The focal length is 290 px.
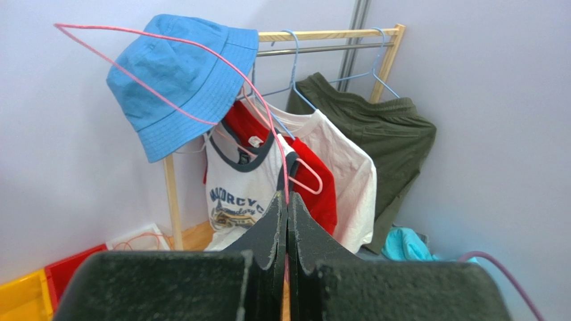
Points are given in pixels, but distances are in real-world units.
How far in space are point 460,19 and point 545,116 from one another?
26.7 cm

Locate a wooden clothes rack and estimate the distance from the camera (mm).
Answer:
(173, 200), 579 mm

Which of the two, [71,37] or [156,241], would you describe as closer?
[71,37]

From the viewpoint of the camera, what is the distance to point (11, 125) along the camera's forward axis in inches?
19.00

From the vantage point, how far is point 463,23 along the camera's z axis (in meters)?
0.632

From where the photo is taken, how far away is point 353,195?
0.564 meters

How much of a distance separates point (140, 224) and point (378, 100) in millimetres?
741

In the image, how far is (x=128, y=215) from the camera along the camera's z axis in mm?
717

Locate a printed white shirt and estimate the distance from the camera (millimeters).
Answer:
[235,200], 633 millimeters

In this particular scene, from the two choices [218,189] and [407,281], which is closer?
[407,281]

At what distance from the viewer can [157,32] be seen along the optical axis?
0.390m

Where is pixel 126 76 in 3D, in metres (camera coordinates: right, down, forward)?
(-0.220, -0.118, 0.388)

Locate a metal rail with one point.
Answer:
(322,48)

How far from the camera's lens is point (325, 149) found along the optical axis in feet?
1.874

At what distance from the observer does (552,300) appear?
643mm

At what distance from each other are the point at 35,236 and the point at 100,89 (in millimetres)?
345

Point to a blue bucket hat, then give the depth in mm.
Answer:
(180, 73), 404 mm

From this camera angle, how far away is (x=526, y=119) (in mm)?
588

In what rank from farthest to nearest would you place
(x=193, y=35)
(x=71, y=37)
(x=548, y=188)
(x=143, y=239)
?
(x=143, y=239) → (x=548, y=188) → (x=71, y=37) → (x=193, y=35)

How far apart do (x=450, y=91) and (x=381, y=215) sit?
1.229 feet

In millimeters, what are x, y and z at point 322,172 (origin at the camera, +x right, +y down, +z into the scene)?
(51, 15, 454)

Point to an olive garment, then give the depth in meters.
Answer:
(375, 134), 0.772 meters
